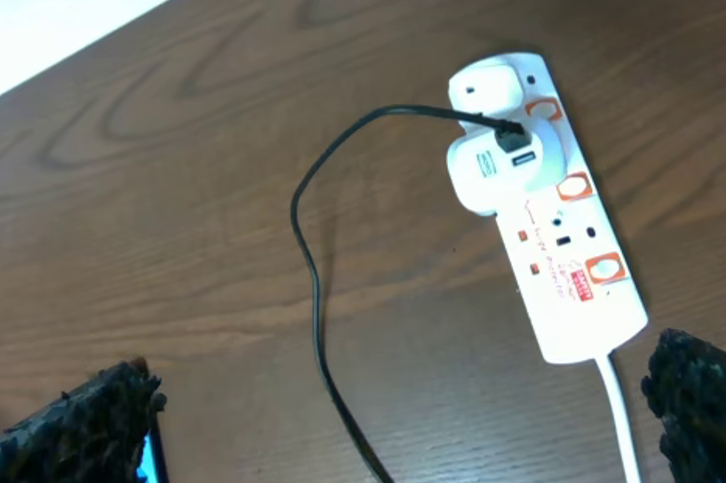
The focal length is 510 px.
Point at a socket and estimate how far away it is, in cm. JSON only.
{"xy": [579, 266], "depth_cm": 30.9}
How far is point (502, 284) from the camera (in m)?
0.35
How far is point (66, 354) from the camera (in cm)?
48.5
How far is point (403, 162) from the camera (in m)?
0.39
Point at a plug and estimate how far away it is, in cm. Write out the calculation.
Position in the image: (498, 163)
Opposite edges: (453, 185), (558, 138)
Size in the image = √((558 - 453)² + (185 - 138)²) = 115 px
Real size ≈ 6.8 cm
Distance = focal length × real size / size in the image = 510 × 6.8 / 115 = 30.2 cm
